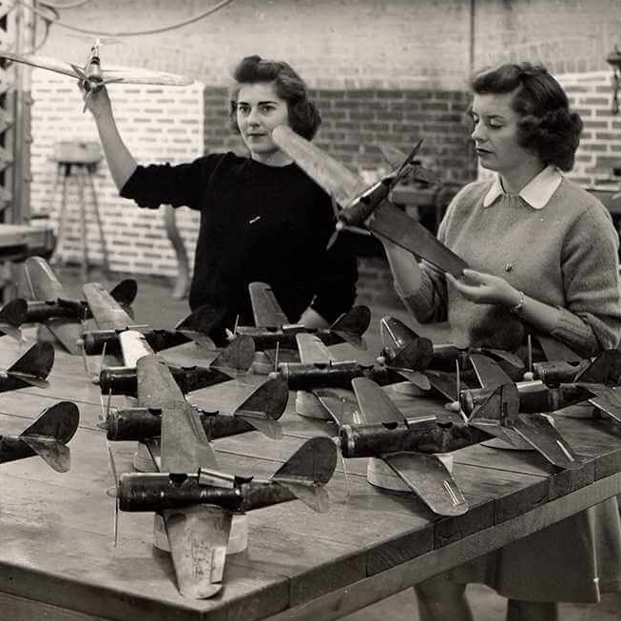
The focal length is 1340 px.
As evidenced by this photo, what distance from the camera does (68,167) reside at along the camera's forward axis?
11.6 m

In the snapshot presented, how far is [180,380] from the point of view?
3.13 meters

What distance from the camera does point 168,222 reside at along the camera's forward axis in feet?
35.5

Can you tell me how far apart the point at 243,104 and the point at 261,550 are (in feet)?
7.38

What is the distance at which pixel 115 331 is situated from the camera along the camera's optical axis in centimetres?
354

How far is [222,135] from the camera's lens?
35.9ft

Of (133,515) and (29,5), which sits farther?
(29,5)

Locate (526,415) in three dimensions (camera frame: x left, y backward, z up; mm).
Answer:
(-476, -2950, -231)

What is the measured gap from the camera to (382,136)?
33.7 ft

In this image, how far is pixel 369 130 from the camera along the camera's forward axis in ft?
33.8

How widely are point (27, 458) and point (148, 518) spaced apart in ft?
1.76

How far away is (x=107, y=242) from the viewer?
38.4ft

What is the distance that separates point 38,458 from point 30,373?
31cm

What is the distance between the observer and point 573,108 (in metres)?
9.17

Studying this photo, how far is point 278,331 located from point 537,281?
0.74 metres

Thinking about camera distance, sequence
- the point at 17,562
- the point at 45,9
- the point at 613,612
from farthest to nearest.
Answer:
the point at 45,9 → the point at 613,612 → the point at 17,562

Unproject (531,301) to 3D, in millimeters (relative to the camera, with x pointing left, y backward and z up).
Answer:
(-589, -3569, 23)

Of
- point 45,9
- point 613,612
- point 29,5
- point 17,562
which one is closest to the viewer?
point 17,562

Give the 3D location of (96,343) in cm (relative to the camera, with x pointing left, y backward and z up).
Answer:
(56, -347, -9)

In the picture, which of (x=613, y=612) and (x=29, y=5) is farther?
(x=29, y=5)

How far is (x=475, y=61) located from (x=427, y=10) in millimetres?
536

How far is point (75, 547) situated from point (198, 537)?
0.83ft

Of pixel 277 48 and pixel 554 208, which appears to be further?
pixel 277 48
